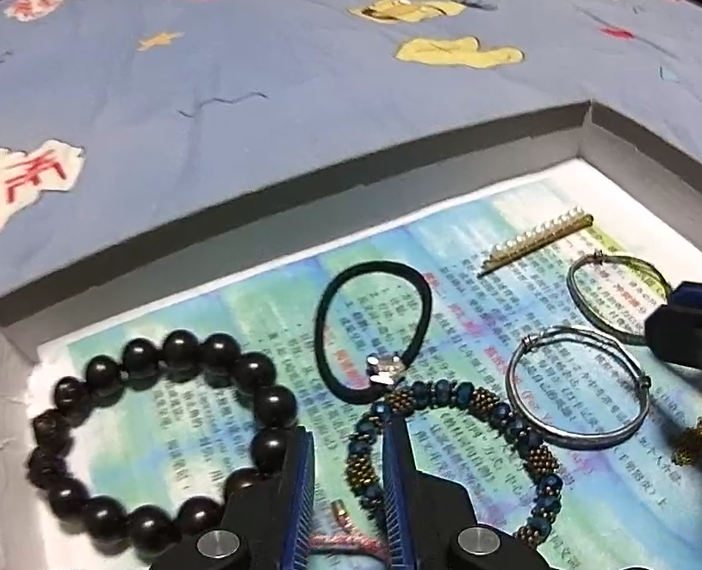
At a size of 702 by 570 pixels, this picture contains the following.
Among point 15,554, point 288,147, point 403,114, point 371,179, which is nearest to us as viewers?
point 15,554

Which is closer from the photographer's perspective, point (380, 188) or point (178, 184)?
point (380, 188)

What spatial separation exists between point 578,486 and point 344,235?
0.132 metres

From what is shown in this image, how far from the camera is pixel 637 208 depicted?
228 millimetres

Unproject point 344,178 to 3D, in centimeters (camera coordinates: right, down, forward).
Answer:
(-0.2, -4.2, 20.5)

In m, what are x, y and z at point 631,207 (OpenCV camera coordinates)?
(0.135, -0.038, 0.229)

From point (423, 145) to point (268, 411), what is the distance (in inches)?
4.94

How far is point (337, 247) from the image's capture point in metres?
0.214

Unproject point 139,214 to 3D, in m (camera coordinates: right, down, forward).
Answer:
(-0.100, -0.034, 0.238)

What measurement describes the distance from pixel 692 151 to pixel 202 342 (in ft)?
1.006

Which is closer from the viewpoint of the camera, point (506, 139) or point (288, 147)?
point (506, 139)

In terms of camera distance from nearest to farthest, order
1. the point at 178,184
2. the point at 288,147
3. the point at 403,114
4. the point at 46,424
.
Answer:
the point at 46,424
the point at 178,184
the point at 288,147
the point at 403,114

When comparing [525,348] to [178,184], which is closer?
[525,348]

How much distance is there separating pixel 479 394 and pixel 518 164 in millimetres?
128

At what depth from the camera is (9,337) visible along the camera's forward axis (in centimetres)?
16.7

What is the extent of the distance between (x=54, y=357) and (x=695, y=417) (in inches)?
9.06

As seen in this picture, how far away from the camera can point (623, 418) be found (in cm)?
15.3

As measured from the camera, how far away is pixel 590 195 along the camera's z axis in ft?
0.774

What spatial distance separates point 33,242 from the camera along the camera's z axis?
0.741 feet

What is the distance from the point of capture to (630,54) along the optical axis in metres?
0.411

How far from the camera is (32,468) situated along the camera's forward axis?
13.4 cm

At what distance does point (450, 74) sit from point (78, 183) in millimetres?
252

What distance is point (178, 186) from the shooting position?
25.4 cm
